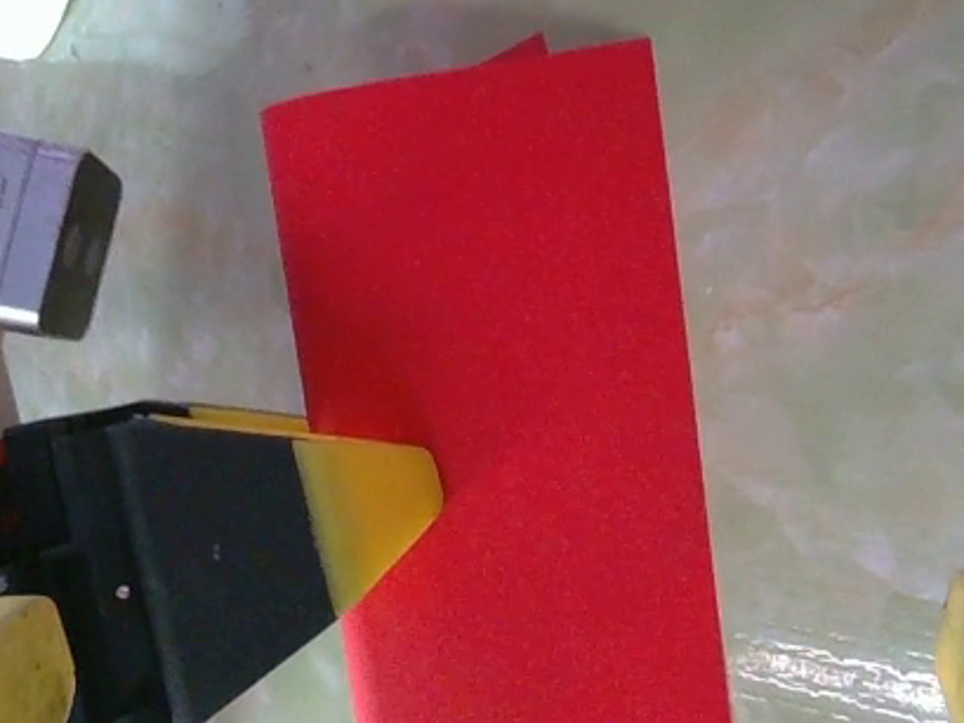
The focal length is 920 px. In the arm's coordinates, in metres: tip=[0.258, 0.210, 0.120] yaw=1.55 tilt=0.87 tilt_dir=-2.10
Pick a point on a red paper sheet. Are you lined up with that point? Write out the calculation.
Red paper sheet: at (472, 217)
Spot straight below the gripper: (920, 435)
Offset right in the picture ≈ -0.094 m
Offset up in the picture ≈ 0.043 m
Picture right, in the arm's axes = (cos(yaw), sin(yaw)) = (cos(1.55), sin(1.55)) = (0.021, 1.000)
Picture up, in the arm's axes = (-sin(yaw), cos(yaw)) = (-1.000, 0.021)
Move = offset right · picture right + offset up · picture up = -0.094 · (0.021, 1.000) + 0.043 · (-1.000, 0.021) = (-0.045, -0.093) m
New position = tip + move = (0.258, 0.210) + (-0.045, -0.093) = (0.213, 0.117) m
Distance to move = √((-0.045)² + (-0.093)²) = 0.103 m
Lined up (within 0.02 m)? 0.103 ≥ 0.02, so no
